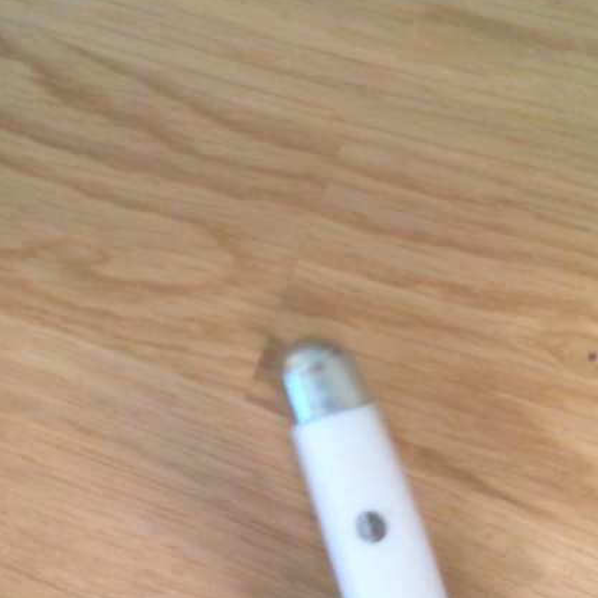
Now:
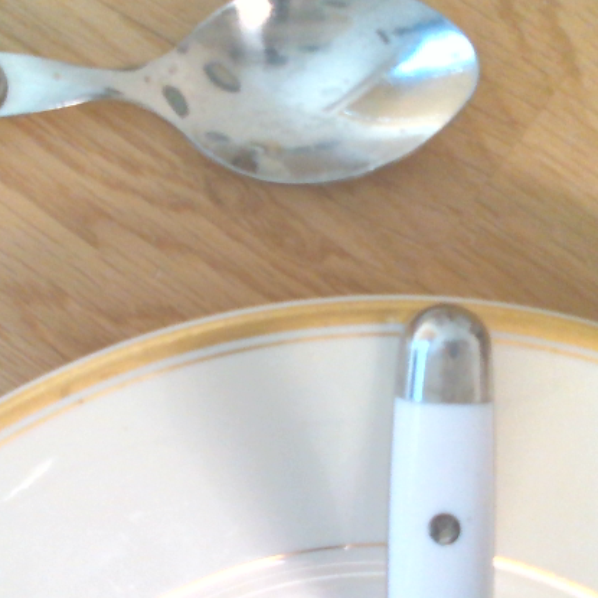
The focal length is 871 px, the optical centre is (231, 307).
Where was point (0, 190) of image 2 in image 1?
out of view
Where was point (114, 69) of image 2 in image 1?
out of view
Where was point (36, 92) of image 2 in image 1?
out of view
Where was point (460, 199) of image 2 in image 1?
out of view
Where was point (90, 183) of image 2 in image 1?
out of view
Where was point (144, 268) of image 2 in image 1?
out of view
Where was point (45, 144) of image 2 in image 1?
out of view
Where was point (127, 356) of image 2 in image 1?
out of view
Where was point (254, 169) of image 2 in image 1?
out of view
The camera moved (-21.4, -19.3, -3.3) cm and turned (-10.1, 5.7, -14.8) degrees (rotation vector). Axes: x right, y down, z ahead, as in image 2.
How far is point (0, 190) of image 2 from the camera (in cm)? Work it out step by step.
Same point in image 1: out of view, so can't triangulate
Estimated depth ≈ 16.1 cm
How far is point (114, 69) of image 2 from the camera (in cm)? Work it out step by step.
Same point in image 1: out of view, so can't triangulate
Estimated depth ≈ 15.3 cm
